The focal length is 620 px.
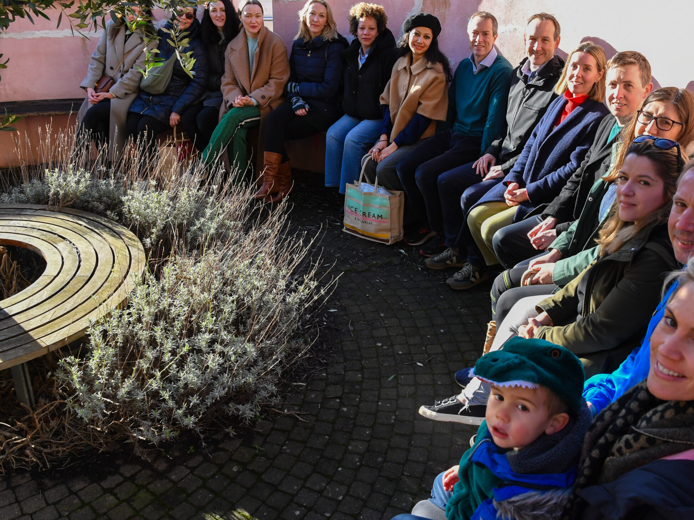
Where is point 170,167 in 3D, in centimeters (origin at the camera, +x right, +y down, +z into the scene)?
(-167, -88, 595)

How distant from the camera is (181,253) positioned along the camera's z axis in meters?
4.39

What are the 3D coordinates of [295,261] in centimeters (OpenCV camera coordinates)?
(-39, 1, 471)

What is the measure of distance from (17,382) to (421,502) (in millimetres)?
2273

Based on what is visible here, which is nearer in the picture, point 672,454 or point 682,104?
point 672,454

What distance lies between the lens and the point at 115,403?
3314 mm

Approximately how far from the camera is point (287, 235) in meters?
5.95

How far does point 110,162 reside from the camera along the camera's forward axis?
23.9 feet

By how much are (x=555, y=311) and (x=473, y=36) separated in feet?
10.2

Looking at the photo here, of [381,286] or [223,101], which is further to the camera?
[223,101]

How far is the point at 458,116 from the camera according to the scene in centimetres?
569

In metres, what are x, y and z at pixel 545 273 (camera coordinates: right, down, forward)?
(1.18, 0.08, 3.62)

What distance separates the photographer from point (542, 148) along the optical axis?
4572mm

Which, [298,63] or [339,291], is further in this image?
[298,63]

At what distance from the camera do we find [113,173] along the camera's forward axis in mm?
5919

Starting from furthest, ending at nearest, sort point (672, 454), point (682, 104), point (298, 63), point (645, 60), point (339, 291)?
1. point (298, 63)
2. point (339, 291)
3. point (645, 60)
4. point (682, 104)
5. point (672, 454)

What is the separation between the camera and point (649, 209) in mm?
2772

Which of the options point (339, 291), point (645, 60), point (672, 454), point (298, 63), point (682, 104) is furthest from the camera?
point (298, 63)

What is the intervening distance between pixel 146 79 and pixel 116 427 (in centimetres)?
487

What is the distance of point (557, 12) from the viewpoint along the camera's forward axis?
17.1 feet

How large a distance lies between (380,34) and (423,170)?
1.76 metres

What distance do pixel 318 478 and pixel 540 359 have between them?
173 centimetres

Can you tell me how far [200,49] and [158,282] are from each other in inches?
147
